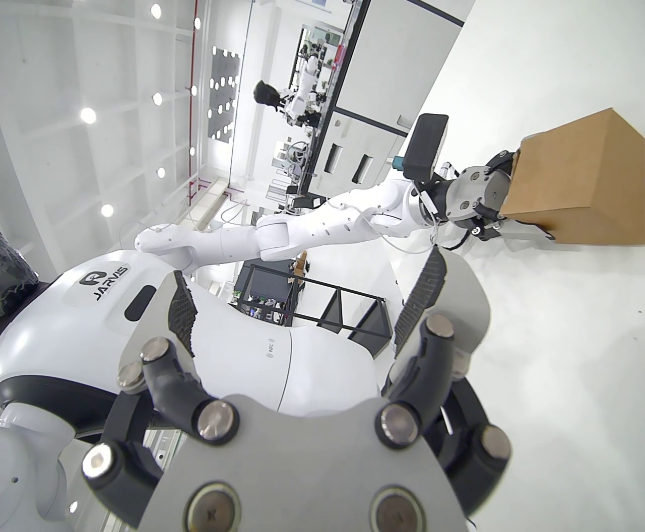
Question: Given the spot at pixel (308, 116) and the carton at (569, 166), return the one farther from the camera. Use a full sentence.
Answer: When the spot at pixel (308, 116) and the carton at (569, 166) are compared by camera distance, the farther is the spot at pixel (308, 116).

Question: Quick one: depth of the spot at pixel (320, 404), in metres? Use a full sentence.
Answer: The range from the camera to the spot at pixel (320, 404) is 0.40 m.

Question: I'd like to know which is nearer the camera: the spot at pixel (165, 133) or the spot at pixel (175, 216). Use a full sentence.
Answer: Of the spot at pixel (165, 133) and the spot at pixel (175, 216), the shallower in depth is the spot at pixel (165, 133).

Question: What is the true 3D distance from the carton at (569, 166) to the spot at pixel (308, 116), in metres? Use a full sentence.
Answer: The spot at pixel (308, 116) lies at a distance from the carton at (569, 166) of about 2.17 m.

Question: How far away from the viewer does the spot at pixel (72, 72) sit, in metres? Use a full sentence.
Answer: From where the picture was taken, the spot at pixel (72, 72) is about 3.57 m away.

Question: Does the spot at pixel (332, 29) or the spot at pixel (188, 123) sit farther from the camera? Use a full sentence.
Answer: Between the spot at pixel (332, 29) and the spot at pixel (188, 123), the object deeper in the scene is the spot at pixel (188, 123).

